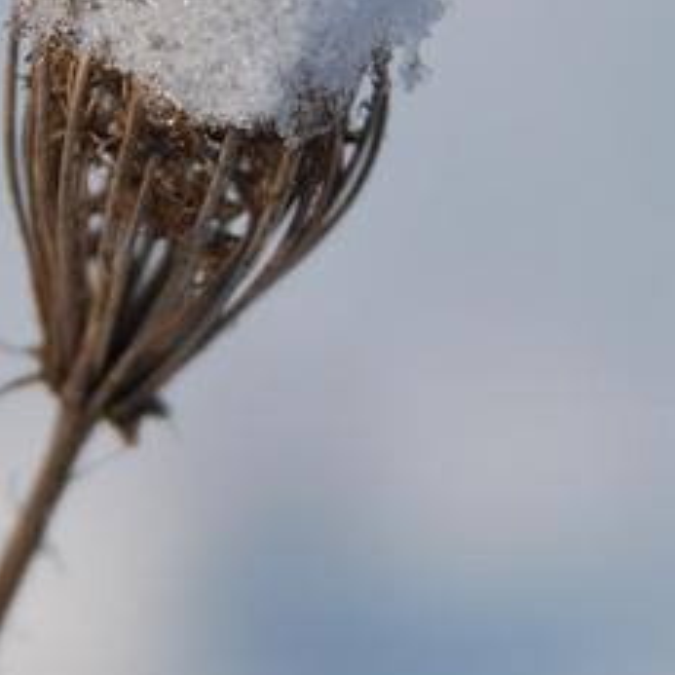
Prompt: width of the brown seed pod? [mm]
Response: about 26mm

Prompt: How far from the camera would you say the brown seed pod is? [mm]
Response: about 253mm

